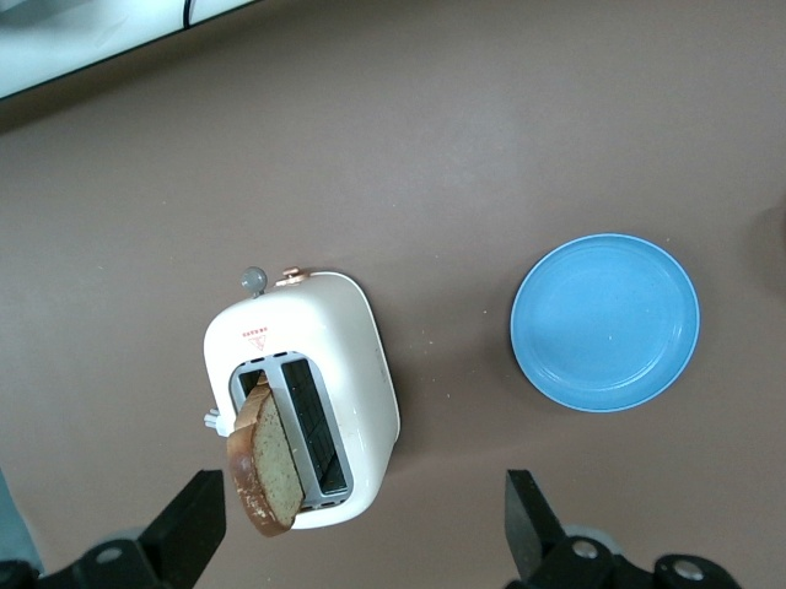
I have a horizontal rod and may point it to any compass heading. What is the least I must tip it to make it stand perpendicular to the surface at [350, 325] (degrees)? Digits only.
1
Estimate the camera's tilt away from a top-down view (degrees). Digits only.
12
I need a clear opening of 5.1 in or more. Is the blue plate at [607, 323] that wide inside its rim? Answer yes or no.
Yes
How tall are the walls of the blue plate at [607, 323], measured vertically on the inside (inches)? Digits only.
0.5
